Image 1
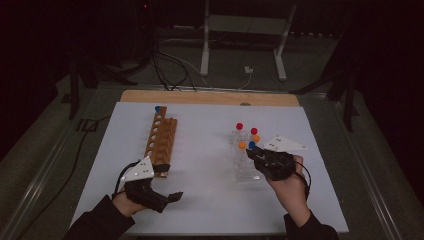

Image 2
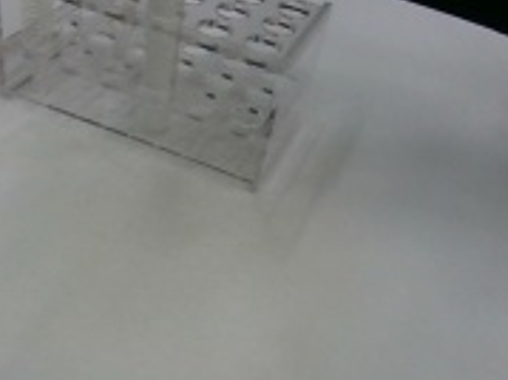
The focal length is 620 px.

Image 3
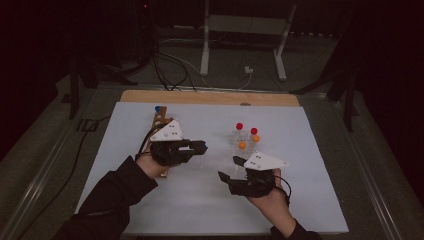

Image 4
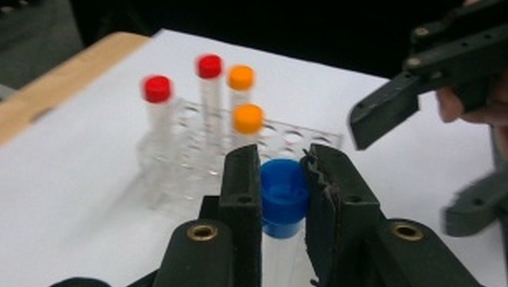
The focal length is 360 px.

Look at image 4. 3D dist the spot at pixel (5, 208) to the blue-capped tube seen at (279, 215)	0.326 meters
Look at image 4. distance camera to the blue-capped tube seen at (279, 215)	0.090 meters
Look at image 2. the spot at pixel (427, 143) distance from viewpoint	0.387 meters
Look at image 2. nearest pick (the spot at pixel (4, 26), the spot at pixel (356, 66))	the spot at pixel (4, 26)
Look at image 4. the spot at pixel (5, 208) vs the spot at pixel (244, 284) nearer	the spot at pixel (244, 284)
